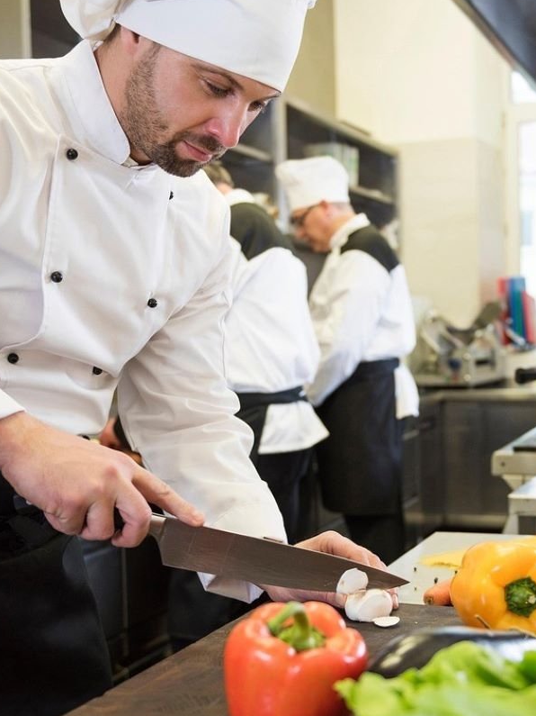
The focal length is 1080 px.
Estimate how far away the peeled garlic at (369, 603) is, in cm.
125.0
